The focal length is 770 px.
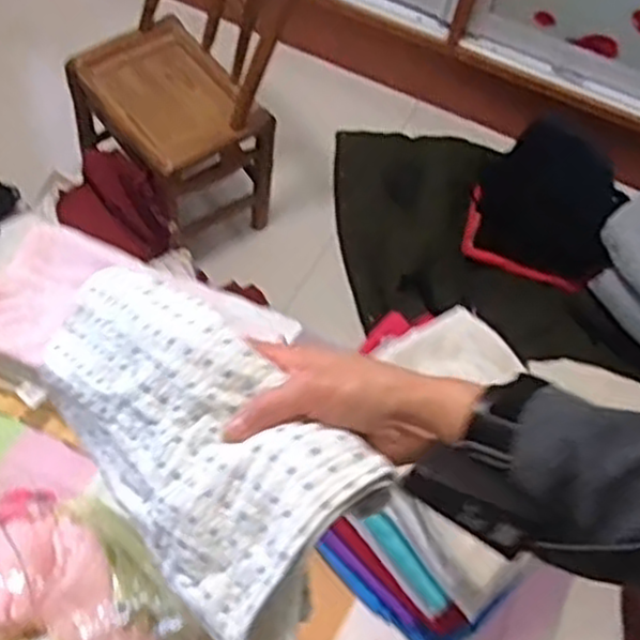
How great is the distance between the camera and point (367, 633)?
0.789m

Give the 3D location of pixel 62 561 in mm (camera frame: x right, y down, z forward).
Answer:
(-235, 219, 666)

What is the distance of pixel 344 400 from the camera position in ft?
1.456

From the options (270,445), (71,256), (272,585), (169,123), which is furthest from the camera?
(169,123)

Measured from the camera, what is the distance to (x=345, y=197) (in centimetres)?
209.8

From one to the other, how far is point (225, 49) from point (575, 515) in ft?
7.293

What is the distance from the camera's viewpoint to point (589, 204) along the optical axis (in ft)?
6.973

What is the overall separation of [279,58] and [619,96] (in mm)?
955

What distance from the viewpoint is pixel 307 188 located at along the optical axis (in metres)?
2.331

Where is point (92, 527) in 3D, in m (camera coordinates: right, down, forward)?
(-0.218, 0.198, 0.707)

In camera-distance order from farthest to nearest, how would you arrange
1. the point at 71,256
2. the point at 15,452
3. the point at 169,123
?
the point at 169,123 → the point at 71,256 → the point at 15,452

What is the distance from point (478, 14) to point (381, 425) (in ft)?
6.689

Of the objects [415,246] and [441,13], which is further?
[441,13]

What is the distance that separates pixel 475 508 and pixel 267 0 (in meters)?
1.719

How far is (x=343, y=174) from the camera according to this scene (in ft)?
7.086

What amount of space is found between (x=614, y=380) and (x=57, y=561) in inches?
54.62

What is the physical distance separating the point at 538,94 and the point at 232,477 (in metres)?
2.049

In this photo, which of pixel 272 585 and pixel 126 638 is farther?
pixel 126 638

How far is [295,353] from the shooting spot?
1.589 ft

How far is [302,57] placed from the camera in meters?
2.432

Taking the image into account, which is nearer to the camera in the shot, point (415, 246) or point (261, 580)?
point (261, 580)

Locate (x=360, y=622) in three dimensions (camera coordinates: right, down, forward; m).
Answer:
(0.043, 0.322, 0.792)

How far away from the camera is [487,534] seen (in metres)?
0.392
